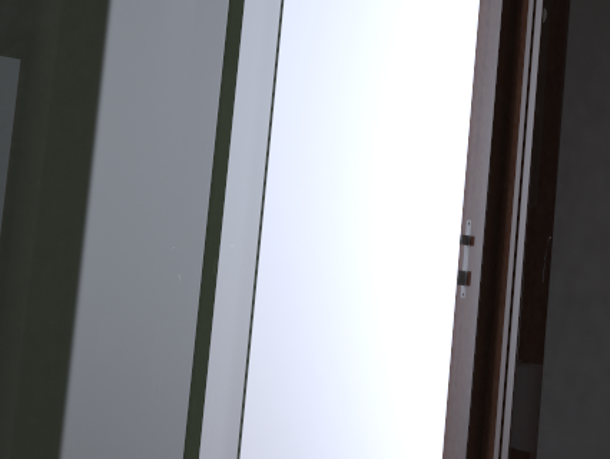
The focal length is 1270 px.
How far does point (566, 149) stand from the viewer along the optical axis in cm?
217

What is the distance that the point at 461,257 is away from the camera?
7.39ft

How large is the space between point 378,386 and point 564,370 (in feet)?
5.52

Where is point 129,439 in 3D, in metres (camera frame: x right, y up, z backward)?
(-0.14, -0.17, -1.04)

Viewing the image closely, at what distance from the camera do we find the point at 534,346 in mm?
2128

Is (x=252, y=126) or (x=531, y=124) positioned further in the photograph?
(x=531, y=124)

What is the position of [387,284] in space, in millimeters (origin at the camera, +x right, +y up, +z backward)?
(249, -166, -3828)

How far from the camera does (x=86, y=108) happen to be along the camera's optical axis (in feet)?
3.37

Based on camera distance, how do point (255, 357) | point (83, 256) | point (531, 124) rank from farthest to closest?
point (255, 357) → point (531, 124) → point (83, 256)

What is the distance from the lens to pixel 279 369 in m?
3.67

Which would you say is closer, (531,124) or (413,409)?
(531,124)

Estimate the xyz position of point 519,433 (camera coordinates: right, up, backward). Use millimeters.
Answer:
(358, -341, -2109)

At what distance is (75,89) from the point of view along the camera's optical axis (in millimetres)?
1025

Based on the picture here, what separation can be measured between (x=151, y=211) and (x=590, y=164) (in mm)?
1304

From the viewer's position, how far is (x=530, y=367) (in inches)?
83.6

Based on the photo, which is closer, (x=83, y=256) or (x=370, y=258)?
(x=83, y=256)

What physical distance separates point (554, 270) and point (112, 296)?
1260 millimetres

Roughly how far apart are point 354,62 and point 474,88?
1545 mm

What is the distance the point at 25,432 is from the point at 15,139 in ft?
0.74

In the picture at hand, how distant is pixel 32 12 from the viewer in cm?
101

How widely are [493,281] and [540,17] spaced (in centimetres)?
46

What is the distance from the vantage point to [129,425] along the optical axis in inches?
40.9

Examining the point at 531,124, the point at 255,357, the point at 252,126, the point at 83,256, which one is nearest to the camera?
the point at 83,256
